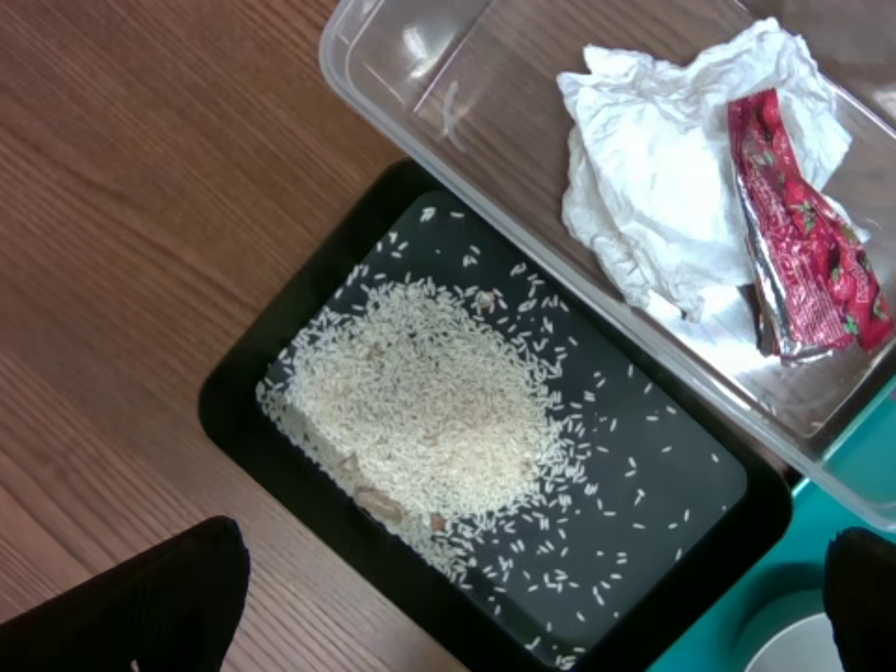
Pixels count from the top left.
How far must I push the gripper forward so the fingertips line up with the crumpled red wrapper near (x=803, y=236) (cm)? 20.6 cm
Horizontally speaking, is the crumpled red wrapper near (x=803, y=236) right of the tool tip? Yes
